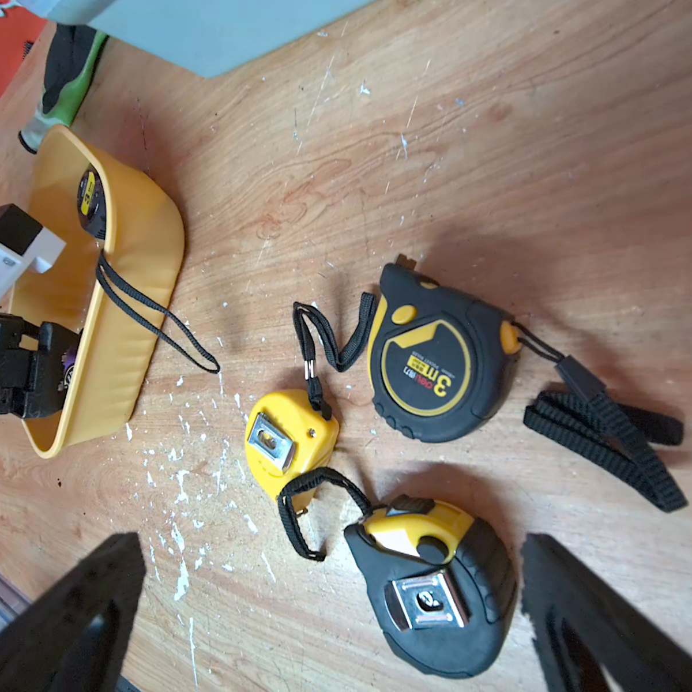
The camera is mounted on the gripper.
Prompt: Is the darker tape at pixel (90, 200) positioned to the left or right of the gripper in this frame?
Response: left

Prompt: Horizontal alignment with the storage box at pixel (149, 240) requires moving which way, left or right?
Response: left

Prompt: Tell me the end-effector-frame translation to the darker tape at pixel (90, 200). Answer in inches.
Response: left by 8.5 inches, up by 1.5 inches and forward by 11.1 inches

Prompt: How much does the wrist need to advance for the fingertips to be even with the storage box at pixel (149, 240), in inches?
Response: 8.7 inches

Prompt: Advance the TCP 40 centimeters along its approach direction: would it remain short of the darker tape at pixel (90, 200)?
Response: nope

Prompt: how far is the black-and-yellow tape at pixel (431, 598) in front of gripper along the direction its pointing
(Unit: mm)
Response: 36 millimeters

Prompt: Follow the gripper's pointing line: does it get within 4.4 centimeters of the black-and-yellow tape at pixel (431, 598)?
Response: nope

